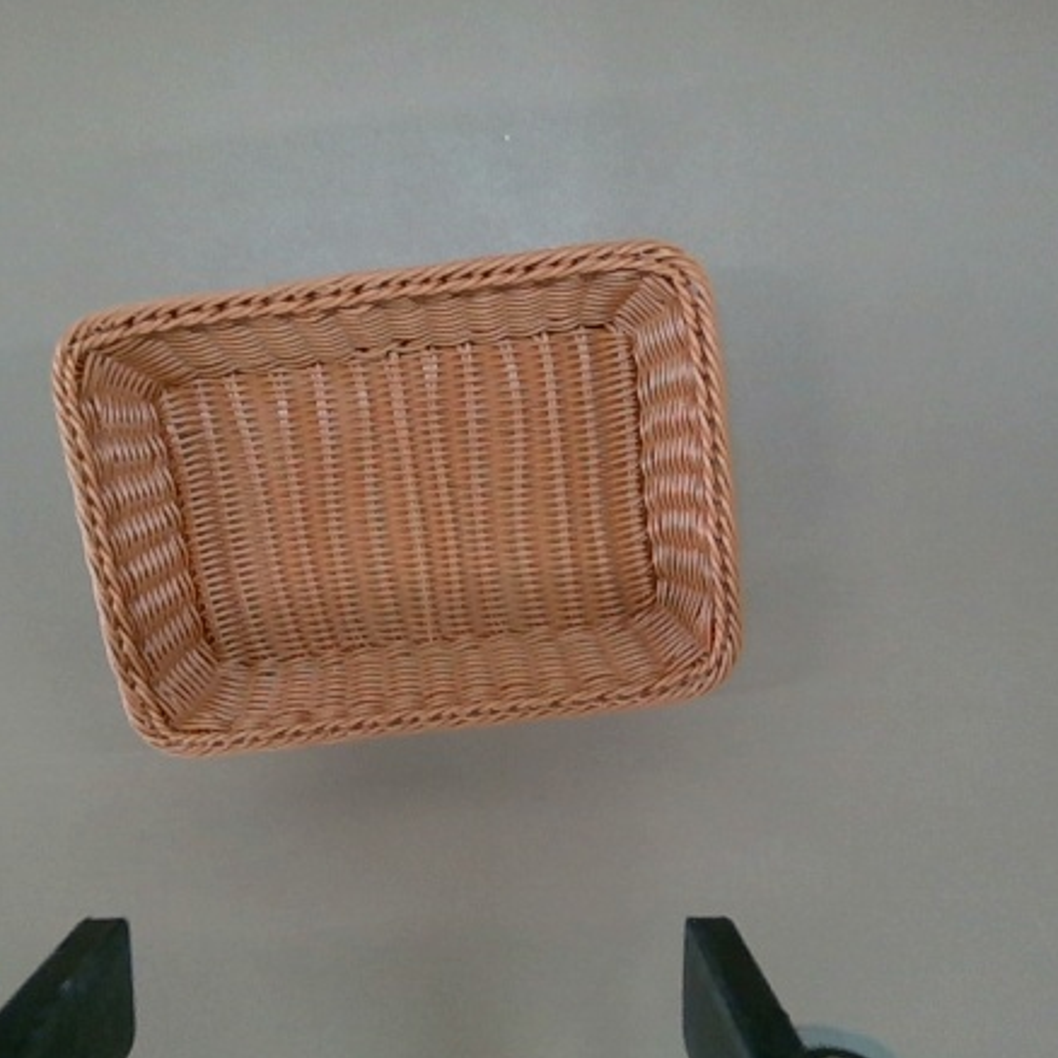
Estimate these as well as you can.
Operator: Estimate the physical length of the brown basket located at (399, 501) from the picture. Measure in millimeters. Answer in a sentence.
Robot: I'd say 341 millimetres.
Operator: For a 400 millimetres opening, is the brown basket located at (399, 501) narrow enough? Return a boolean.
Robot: True
